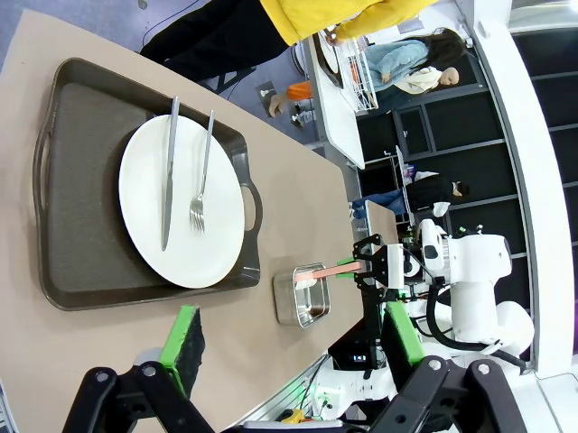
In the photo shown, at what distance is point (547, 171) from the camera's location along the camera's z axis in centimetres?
292.6

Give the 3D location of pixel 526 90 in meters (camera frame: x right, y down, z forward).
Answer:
(2.855, -1.565, 2.955)

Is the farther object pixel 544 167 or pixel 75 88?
pixel 544 167

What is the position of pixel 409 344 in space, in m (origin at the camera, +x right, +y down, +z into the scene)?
(0.045, 0.046, 0.111)

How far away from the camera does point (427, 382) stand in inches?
3.46

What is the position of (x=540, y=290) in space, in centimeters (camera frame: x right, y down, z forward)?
(300.6, 82.9, 302.5)

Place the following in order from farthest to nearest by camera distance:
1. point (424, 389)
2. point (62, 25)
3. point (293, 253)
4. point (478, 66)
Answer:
1. point (478, 66)
2. point (293, 253)
3. point (62, 25)
4. point (424, 389)

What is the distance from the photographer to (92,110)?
1.130 feet

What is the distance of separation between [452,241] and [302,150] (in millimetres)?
521

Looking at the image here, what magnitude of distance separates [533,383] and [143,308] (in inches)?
183.23

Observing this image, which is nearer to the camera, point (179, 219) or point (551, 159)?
point (179, 219)

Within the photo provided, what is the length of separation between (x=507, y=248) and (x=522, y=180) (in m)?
3.558

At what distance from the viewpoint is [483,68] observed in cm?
329.7

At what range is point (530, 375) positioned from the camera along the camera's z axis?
10.352ft

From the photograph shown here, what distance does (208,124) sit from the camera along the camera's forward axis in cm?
52.0

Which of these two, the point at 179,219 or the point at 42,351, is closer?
the point at 42,351

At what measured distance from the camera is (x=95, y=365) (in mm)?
295

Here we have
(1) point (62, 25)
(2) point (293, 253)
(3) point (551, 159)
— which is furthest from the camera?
(3) point (551, 159)

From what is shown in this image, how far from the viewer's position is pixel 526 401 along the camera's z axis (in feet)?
8.898

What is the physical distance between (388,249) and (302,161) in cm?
46.3

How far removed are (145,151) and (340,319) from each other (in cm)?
79.1

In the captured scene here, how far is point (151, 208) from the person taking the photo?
0.401m

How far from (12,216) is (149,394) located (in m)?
0.285
